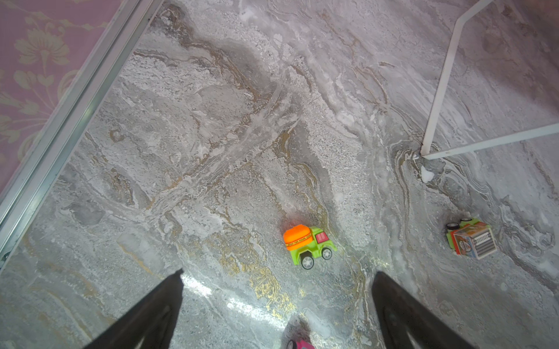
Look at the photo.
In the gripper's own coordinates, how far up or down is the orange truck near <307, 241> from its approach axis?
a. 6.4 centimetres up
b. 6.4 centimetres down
b
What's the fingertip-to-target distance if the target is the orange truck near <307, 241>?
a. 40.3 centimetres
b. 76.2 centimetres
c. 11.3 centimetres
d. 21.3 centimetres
c
